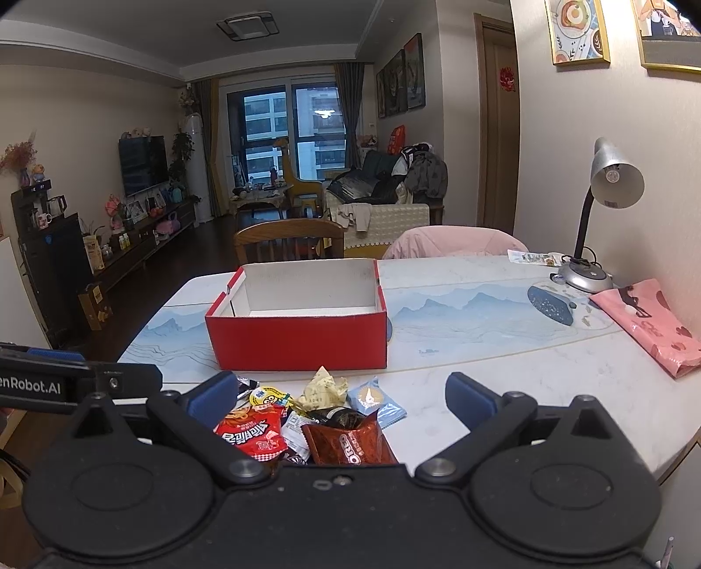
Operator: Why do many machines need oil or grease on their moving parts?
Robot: Lubrication reduces friction, so the parts move smoothly and wear out more slowly.
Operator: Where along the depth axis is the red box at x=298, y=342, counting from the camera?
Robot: 19.2 inches from the camera.
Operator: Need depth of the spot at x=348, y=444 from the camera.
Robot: The spot at x=348, y=444 sits about 13.0 inches away.
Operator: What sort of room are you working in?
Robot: You are in a home, at a dining table that looks out over a living area.
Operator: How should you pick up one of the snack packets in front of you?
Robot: Grip it gently by an edge or seam so that you don't crush what's inside or burst the packet.
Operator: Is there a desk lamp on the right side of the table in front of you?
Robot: Yes, there is.
